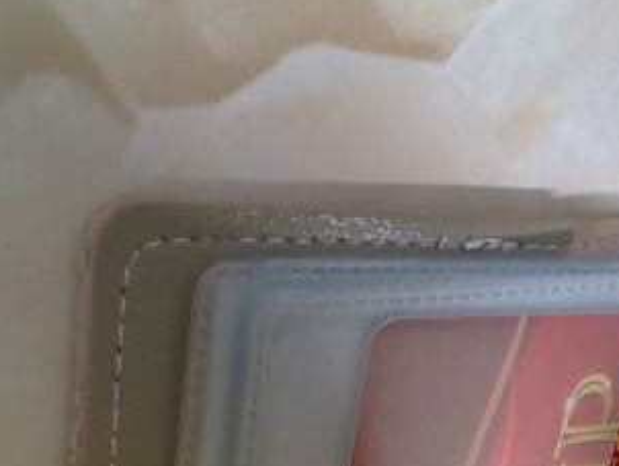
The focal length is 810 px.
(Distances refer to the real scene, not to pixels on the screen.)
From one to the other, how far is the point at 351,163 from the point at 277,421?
28 mm

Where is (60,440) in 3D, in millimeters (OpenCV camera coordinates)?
(-25, 21, 79)

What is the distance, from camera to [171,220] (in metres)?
0.08

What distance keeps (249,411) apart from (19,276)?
26 mm

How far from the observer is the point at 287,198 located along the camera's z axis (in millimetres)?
84

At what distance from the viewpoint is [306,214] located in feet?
0.28

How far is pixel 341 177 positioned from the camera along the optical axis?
0.09 metres

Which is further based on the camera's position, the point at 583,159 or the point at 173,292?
the point at 583,159

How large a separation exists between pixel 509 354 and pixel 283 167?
0.04 meters

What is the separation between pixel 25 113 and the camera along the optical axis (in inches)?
2.77

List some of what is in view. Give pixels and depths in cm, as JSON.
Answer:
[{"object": "wallet", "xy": [128, 399], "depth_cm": 7.8}]

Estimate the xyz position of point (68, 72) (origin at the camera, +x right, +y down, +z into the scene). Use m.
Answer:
(-0.021, -0.014, 0.071)

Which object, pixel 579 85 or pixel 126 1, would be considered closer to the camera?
pixel 126 1

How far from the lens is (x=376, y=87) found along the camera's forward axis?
8.6cm

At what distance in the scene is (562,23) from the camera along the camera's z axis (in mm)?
94

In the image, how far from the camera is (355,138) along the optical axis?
8.6cm
